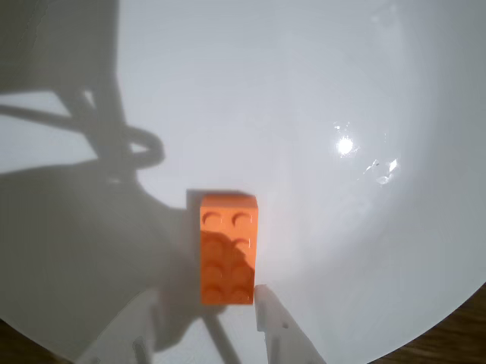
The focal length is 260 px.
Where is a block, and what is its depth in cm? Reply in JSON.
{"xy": [228, 249], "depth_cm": 8.5}
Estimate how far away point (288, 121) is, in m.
0.085
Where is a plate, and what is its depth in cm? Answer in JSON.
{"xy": [319, 91], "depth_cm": 8.2}
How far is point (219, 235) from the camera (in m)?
0.084
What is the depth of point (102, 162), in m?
0.087
